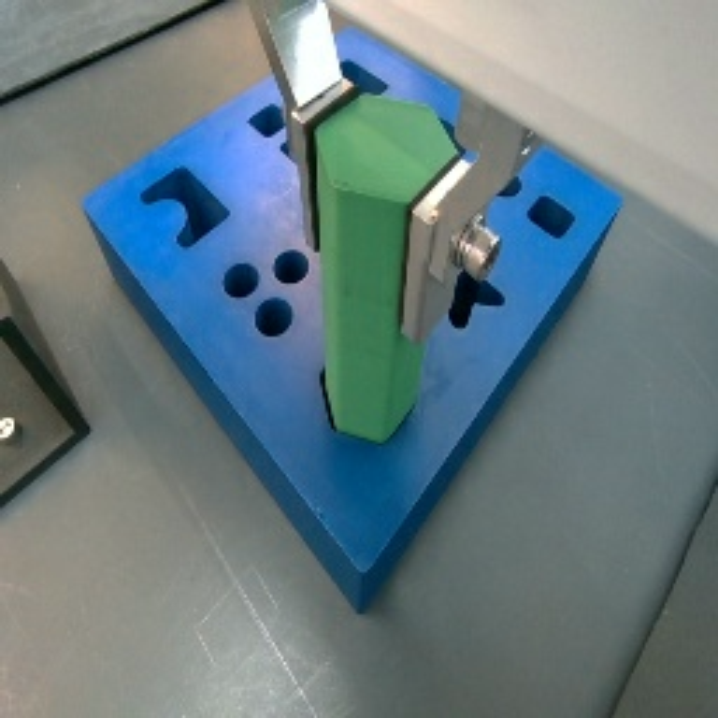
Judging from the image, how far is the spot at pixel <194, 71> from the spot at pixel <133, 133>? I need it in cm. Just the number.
8
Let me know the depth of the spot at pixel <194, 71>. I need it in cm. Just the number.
41
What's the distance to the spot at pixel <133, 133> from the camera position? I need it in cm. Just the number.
36
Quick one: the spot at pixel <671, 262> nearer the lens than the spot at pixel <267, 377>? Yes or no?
no
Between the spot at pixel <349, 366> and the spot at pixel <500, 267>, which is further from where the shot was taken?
spot at pixel <500, 267>
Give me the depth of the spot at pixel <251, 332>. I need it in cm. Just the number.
21
